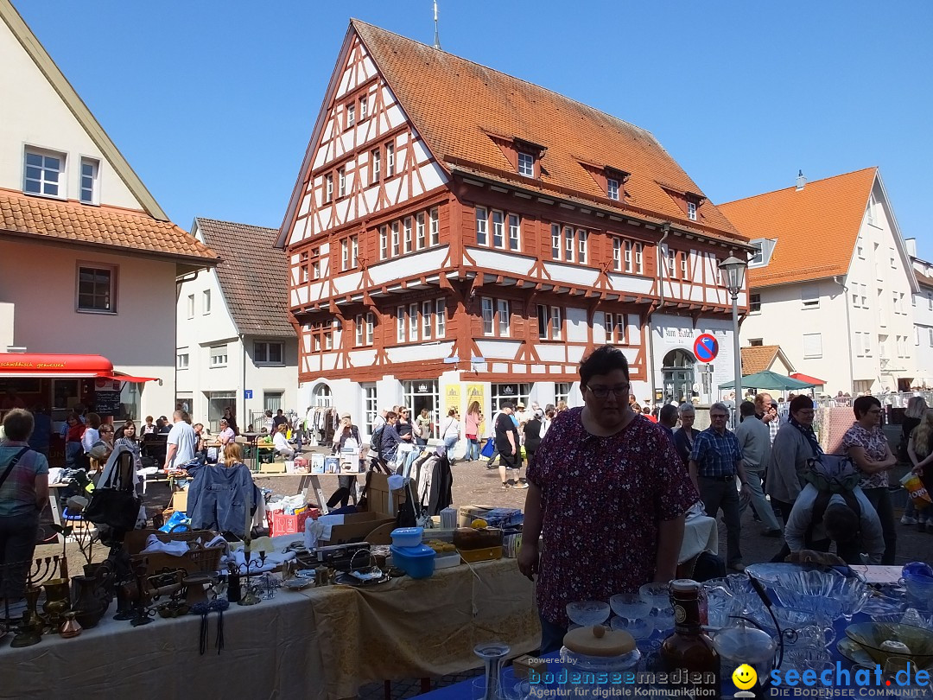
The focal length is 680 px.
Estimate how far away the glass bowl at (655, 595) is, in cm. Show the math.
Edge pixels: (639, 594), (669, 594)
Real span ≈ 11.6 cm
Apparent span = 669 − 639 = 30 px
Distance = focal length × real span / apparent span = 680 × 11.6 / 30 = 262.9 cm
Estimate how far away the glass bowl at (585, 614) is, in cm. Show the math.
Edge pixels: (566, 614), (610, 613)
Real span ≈ 16.3 cm
Apparent span = √((610 − 566)² + (614 − 613)²) = 44 px
Distance = focal length × real span / apparent span = 680 × 16.3 / 44 = 251.9 cm
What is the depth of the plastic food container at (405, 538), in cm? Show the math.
Edge pixels: (390, 538), (423, 536)
Real span ≈ 22.2 cm
Apparent span = √((423 − 390)² + (538 − 536)²) = 33 px
Distance = focal length × real span / apparent span = 680 × 22.2 / 33 = 457.5 cm
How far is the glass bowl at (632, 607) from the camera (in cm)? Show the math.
Edge pixels: (610, 607), (651, 607)
Real span ≈ 15.5 cm
Apparent span = 651 − 610 = 41 px
Distance = focal length × real span / apparent span = 680 × 15.5 / 41 = 257.1 cm
